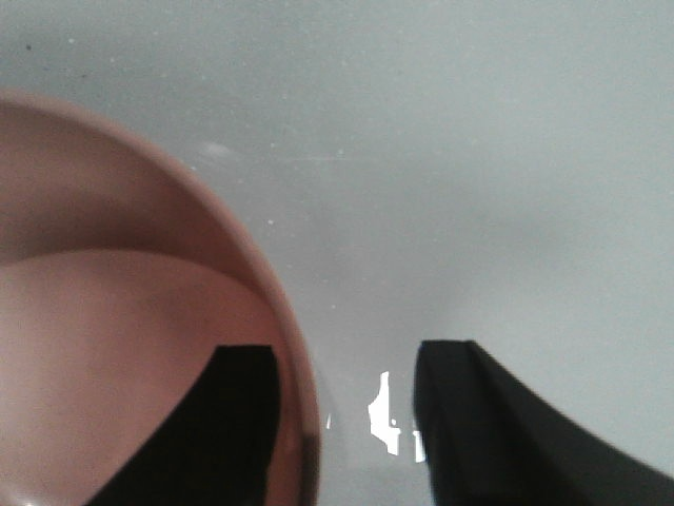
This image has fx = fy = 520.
* **depth to the point at (159, 459):** 7.6 cm
* **depth reading for the point at (486, 284):** 15.4 cm
* **the point at (333, 410) camera range:** 15.9 cm
* **distance camera to the point at (613, 118):** 14.9 cm
* **nearer to lens (the point at (524, 60) / the point at (605, 473)):** The point at (605, 473)
